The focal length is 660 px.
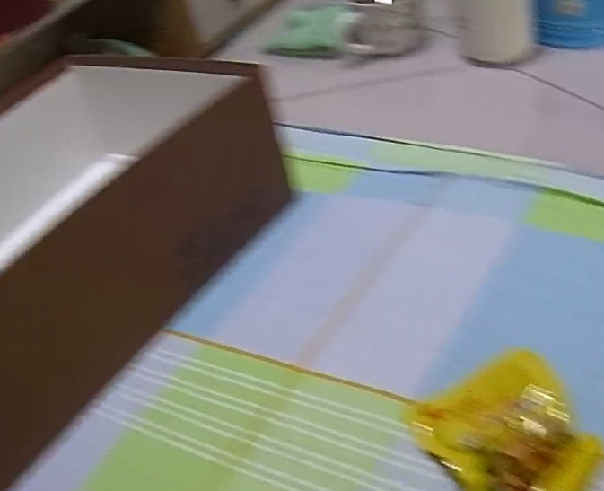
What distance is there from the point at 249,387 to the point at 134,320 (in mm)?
91

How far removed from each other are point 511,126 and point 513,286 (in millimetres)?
210

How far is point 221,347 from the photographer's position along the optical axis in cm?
43.0

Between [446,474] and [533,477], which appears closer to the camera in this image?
[533,477]

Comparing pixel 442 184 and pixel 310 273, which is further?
pixel 442 184

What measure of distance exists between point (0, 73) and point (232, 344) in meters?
1.295

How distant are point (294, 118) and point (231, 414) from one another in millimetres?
350

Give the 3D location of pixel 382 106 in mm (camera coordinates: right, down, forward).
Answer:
(78, -136, 639)

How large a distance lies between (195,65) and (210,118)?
0.095 metres

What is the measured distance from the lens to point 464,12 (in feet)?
2.112

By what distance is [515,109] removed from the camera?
59.3 cm

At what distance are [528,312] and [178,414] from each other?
22.5cm

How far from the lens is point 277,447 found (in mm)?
361

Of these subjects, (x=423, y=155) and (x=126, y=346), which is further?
(x=423, y=155)

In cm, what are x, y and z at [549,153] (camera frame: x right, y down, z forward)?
(20.5, -8.1, 52.9)

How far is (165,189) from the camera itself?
42.4cm

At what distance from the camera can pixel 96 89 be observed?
61.0cm

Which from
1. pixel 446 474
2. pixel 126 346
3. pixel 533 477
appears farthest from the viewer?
pixel 126 346

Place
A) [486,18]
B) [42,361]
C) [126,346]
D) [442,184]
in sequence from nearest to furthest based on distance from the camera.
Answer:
[42,361] < [126,346] < [442,184] < [486,18]

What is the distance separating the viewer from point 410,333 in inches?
15.98

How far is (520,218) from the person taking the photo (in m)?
0.467

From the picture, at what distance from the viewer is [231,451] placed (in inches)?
14.40

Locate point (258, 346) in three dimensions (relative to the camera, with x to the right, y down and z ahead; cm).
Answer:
(-2.7, 6.4, 42.3)
